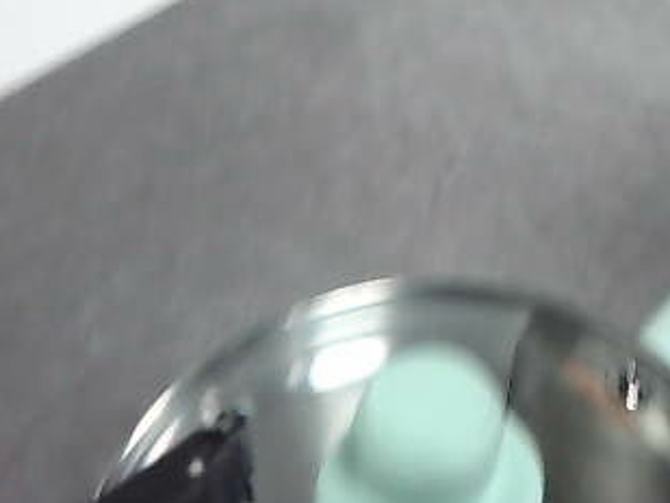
At what distance from the camera does the spot at column 113, row 315 appear?
A. 106.0 cm B. 51.3 cm

B

Okay, the spot at column 469, row 226 versus the spot at column 276, row 384: which one's closer to the camera?
A. the spot at column 276, row 384 B. the spot at column 469, row 226

A

Please report the distance between the lens and the spot at column 237, row 57.
A. 35.2 cm B. 70.4 cm C. 17.6 cm

B

I'm trying to tell which is farther from the camera, the spot at column 478, row 87 or the spot at column 48, row 369.
A. the spot at column 48, row 369 B. the spot at column 478, row 87

B

How far into the scene is the spot at column 211, row 491, counting from the camera?
A. 11.1 cm B. 5.8 cm

A

how far away is the spot at column 211, row 491 from the spot at column 237, row 57
A. 61.7 cm B. 36.1 cm

A

Calculate the distance from the spot at column 48, row 369 to the spot at column 113, row 315.
A. 2.2 cm B. 4.1 cm C. 7.4 cm D. 13.4 cm

B

